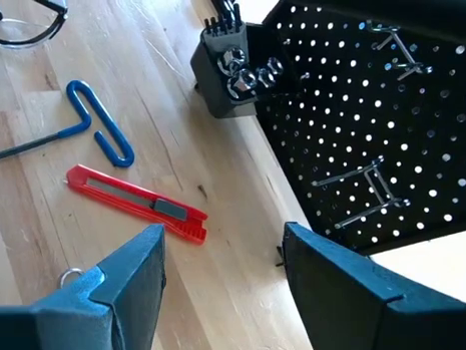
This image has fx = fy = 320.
Is the blue-handled hex key at [22, 147]'s pixel x-coordinate less than half the image width?
a: no
b: yes
b: yes
If the blue-handled hex key at [22, 147] were pushed directly away from the centre of the photo, which way would it move in the image, right or left?
a: left
b: right
a: left
